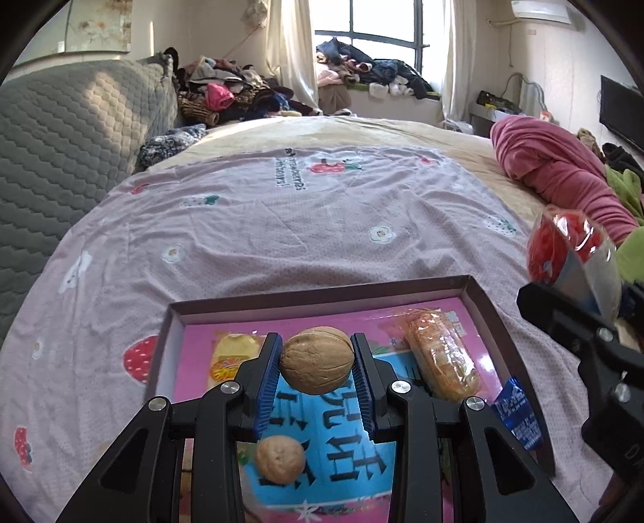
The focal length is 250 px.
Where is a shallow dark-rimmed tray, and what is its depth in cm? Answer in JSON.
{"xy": [322, 296], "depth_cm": 22.0}
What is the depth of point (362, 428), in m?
0.155
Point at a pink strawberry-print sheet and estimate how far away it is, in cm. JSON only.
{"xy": [282, 225], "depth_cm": 32.1}
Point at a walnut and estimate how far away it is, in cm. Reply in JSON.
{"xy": [317, 360], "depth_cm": 9.5}
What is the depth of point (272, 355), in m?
0.100
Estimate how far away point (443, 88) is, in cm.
181.8
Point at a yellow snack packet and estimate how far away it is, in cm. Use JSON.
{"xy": [232, 356], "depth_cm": 17.1}
